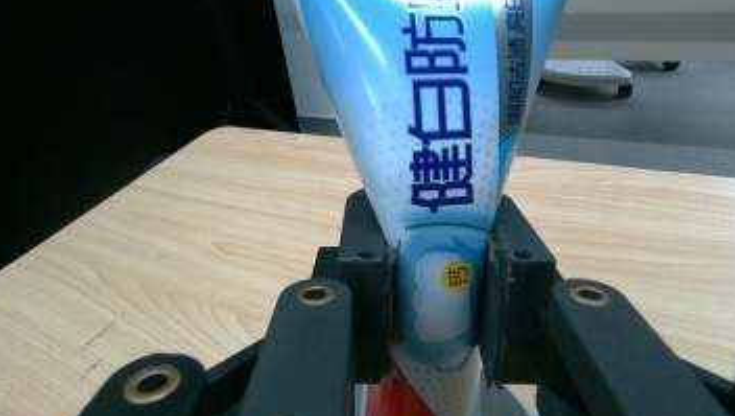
[request] The surface at (600,34) to the surface at (107,182), how far? Measure in millimetres.
[reply] About 1498 millimeters apart.
[request] Which one's nearer, the surface at (101,243) or the surface at (600,34)?
[reply] Pretty sure it's the surface at (101,243).
[request] Given 3100 millimeters, is the surface at (589,116) nearer the camera than that?
[reply] Yep.
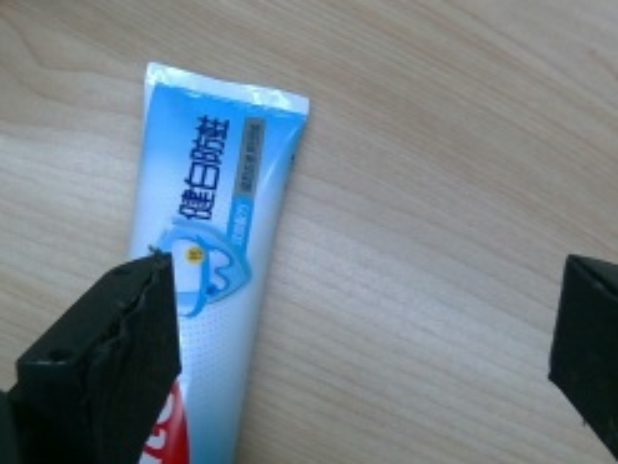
[request] The surface at (23,320) to the surface at (414,313), how far? Measure in millimetres.
[reply] About 133 millimeters apart.
[request] Given 90 millimeters, is the surface at (23,320) nearer the camera than that?
[reply] Nope.
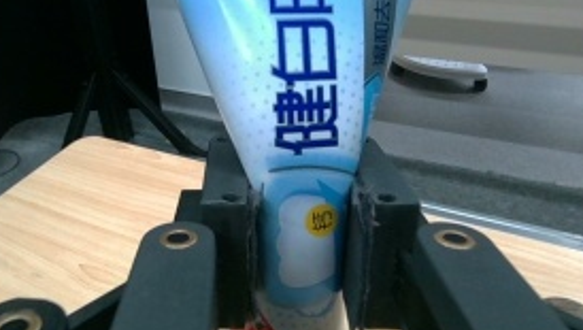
[request] The surface at (335,320) to the surface at (437,271), how far? Measure in millimetres.
[reply] About 35 millimeters apart.
[request] Given 40 millimeters, is the surface at (335,320) nearer the camera than that?
[reply] Nope.
